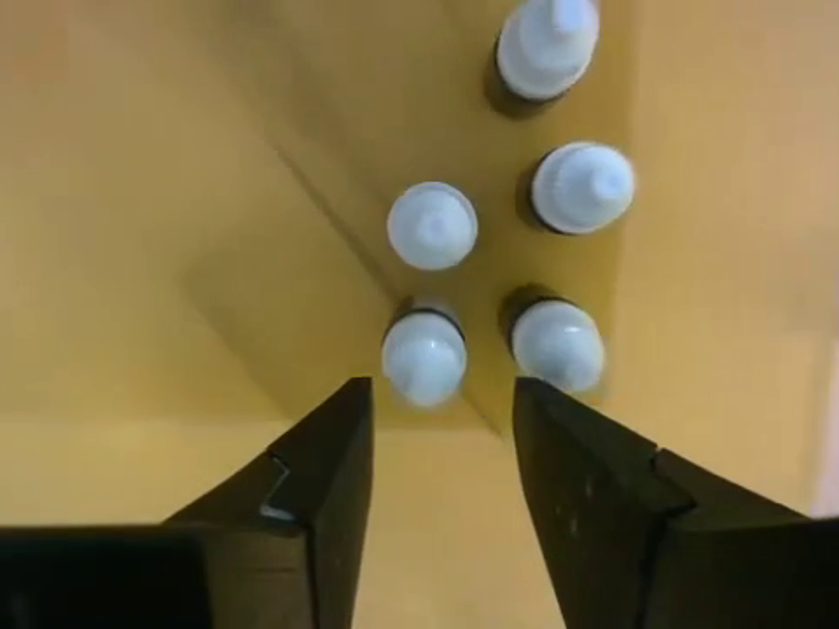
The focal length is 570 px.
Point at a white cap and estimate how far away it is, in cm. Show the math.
Location: (584, 182)
Opposite edges: (583, 142), (583, 233)
Apparent span = 233 - 142 = 91 px
Physical span ≈ 1.7 cm
Depth = focal length * physical span / apparent span = 570 * 1.7 / 91 = 10.6 cm
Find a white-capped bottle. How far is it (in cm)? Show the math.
Location: (425, 341)
Opposite edges: (381, 354), (465, 354)
Apparent span = 465 - 381 = 84 px
Physical span ≈ 1.7 cm
Depth = focal length * physical span / apparent span = 570 * 1.7 / 84 = 11.5 cm
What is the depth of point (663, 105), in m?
0.140
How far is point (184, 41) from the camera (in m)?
0.143
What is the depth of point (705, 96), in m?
0.139
